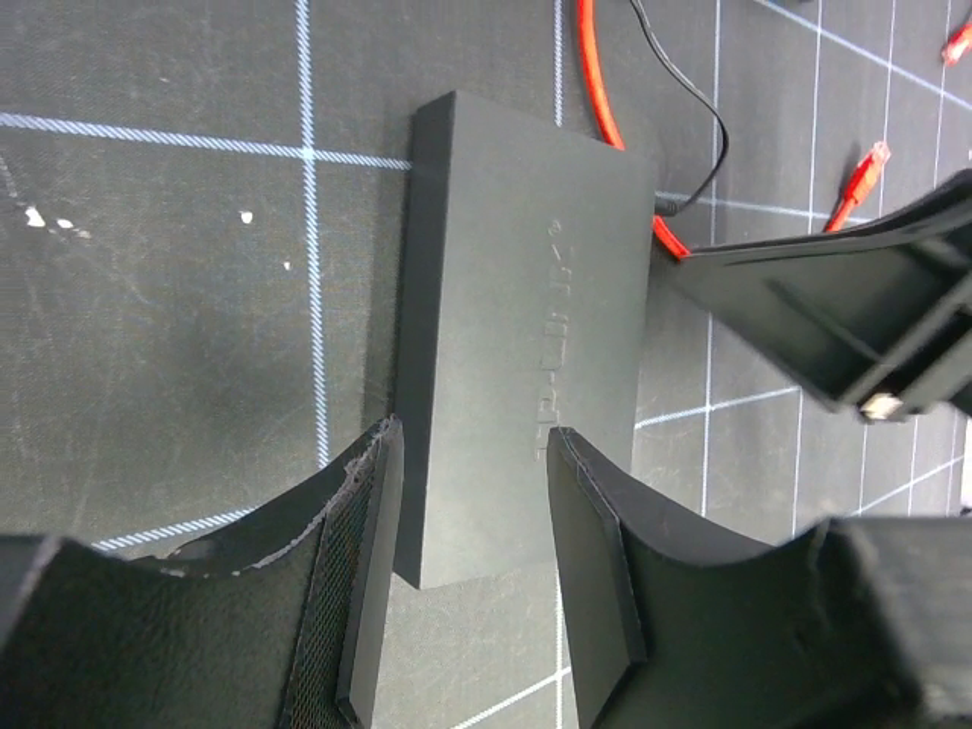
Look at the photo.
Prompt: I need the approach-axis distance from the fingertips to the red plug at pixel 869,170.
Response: Ignoring sideways offset, the red plug at pixel 869,170 is ahead of the fingertips along the tool axis by 0.26 meters.

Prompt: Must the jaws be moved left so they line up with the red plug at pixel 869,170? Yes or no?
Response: No.

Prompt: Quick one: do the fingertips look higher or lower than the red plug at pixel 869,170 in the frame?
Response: In the frame, the fingertips appear lower than the red plug at pixel 869,170.

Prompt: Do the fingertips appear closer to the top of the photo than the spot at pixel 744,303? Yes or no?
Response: No.

